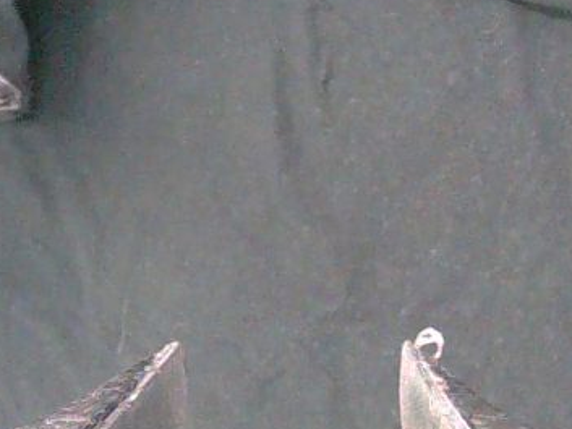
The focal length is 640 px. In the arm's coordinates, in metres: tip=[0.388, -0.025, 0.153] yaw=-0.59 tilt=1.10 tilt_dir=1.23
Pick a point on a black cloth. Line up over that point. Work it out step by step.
Black cloth: pixel (329, 127)
Going straight down, the gripper lands at: (450, 372)
Offset right in the image ≈ -0.056 m
Offset up in the image ≈ 0.121 m
Image right, in the arm's axes = (cos(yaw), sin(yaw)) = (cos(-0.59), sin(-0.59)) = (0.831, -0.556)
Image up, in the arm's axes = (-sin(yaw), cos(yaw)) = (0.556, 0.831)
Move = offset right × image right + offset up × image up = -0.056 × (0.831, -0.556) + 0.121 × (0.556, 0.831) = (0.021, 0.132) m
Target = tip + move = (0.388, -0.025) + (0.021, 0.132) = (0.409, 0.107) m
Distance to move = √(0.021² + 0.132²) = 0.134 m
Lined up before the move (within 0.02 m)? 0.134 ≥ 0.02, so no
